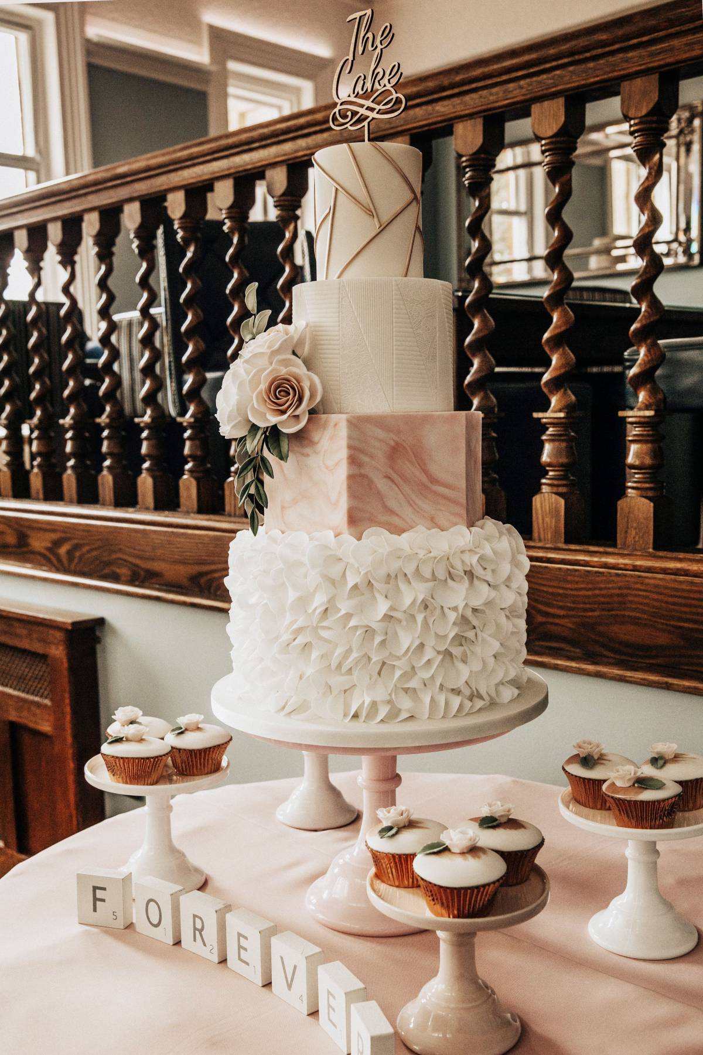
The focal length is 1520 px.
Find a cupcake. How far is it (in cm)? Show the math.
Position in the image: (458, 874)
Edges: (432, 843), (488, 911)
Size in pixels = sqrt((488 - 432)**2 + (911 - 843)**2) = 88 px
Actual size ~ 6.8 cm
Distance = focal length * actual size / size in pixels = 1520 * 6.8 / 88 = 117.5 cm
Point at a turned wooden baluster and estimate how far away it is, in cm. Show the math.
Position in the image: (643, 381)
Edges: (643, 546), (651, 77)
Size in pixels = sqrt((651 - 643)**2 + (546 - 77)**2) = 469 px
Actual size ~ 54.0 cm
Distance = focal length * actual size / size in pixels = 1520 * 54.0 / 469 = 175.0 cm
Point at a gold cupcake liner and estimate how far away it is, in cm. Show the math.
Position in the image: (459, 899)
Edges: (425, 899), (493, 898)
Size in pixels = sqrt((493 - 425)**2 + (899 - 898)**2) = 68 px
Actual size ~ 5.2 cm
Distance = focal length * actual size / size in pixels = 1520 * 5.2 / 68 = 116.2 cm
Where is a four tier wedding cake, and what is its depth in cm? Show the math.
Position in the image: (372, 484)
Edges: (359, 143), (380, 720)
Size in pixels = sqrt((380 - 359)**2 + (720 - 143)**2) = 577 px
Actual size ~ 52.5 cm
Distance = focal length * actual size / size in pixels = 1520 * 52.5 / 577 = 138.3 cm
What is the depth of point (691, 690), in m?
1.685
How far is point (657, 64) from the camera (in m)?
1.683
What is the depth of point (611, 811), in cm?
131.6
